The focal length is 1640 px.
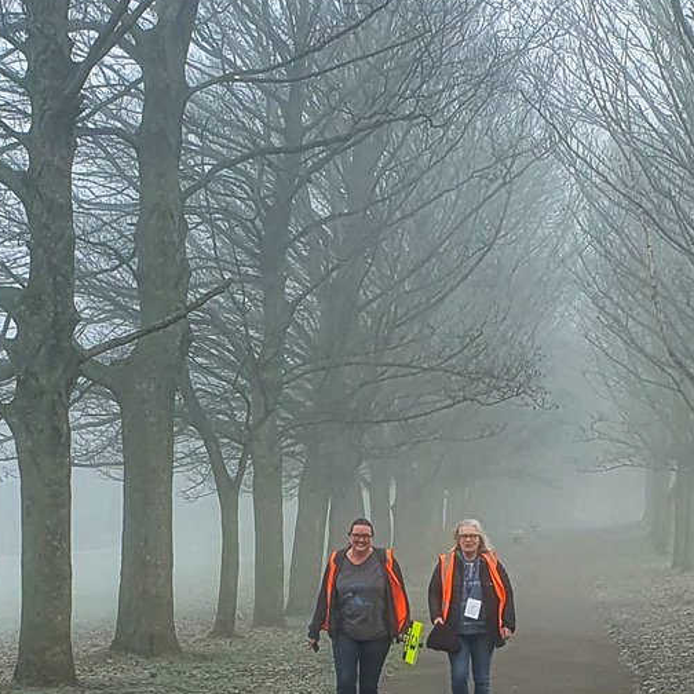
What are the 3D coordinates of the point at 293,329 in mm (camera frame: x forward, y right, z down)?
(28491, -894, -308)

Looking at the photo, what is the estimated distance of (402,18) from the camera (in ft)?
81.5

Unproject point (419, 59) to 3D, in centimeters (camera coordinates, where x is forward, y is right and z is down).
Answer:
(1980, 87, -348)

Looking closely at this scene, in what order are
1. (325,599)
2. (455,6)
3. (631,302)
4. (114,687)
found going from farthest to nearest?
(631,302), (455,6), (114,687), (325,599)

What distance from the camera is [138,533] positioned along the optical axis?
18741 mm

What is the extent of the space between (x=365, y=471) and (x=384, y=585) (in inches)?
1201

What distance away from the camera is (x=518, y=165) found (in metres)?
36.1

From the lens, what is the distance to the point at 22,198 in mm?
16121

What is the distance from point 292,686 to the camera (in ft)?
54.9

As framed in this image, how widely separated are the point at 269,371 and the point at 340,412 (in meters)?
4.10

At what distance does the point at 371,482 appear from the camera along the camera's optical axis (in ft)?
125

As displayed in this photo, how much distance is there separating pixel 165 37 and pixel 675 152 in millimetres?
8447

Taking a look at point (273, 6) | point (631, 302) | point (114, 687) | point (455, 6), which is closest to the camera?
point (114, 687)

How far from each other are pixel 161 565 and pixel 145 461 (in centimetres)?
134

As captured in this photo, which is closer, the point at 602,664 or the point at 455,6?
the point at 602,664

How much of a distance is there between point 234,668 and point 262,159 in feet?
25.6

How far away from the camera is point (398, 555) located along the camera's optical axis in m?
41.2

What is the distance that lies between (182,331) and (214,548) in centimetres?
5570

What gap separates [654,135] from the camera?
24103 millimetres

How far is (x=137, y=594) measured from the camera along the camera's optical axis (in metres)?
18.9

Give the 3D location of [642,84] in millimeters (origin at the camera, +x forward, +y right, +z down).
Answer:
(24197, 4419, -3929)

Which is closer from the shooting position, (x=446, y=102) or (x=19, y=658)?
(x=19, y=658)

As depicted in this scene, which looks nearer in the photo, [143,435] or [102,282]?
[143,435]
